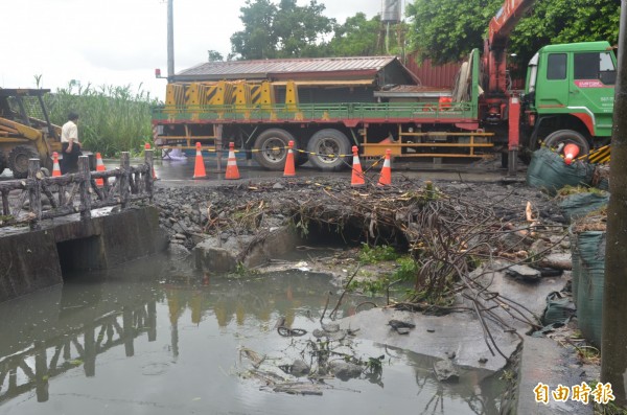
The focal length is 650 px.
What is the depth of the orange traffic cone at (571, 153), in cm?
1196.1
